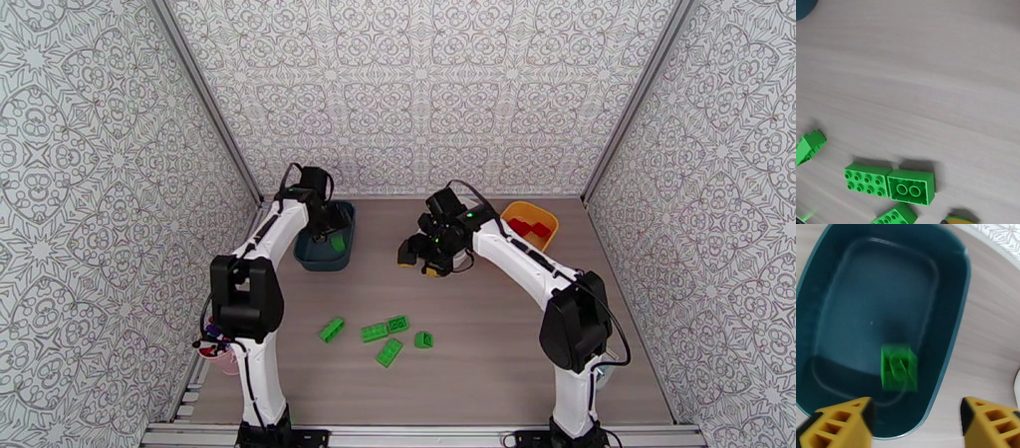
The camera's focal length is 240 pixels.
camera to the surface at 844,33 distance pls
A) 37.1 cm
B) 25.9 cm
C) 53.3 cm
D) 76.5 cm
B) 25.9 cm
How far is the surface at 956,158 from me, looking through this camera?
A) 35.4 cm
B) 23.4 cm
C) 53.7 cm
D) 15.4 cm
B) 23.4 cm
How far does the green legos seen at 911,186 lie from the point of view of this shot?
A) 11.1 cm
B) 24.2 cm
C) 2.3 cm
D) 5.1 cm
B) 24.2 cm
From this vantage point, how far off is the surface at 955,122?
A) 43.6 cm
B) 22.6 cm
B) 22.6 cm
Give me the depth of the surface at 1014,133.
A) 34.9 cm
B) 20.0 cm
B) 20.0 cm
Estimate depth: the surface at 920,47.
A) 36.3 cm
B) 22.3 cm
B) 22.3 cm
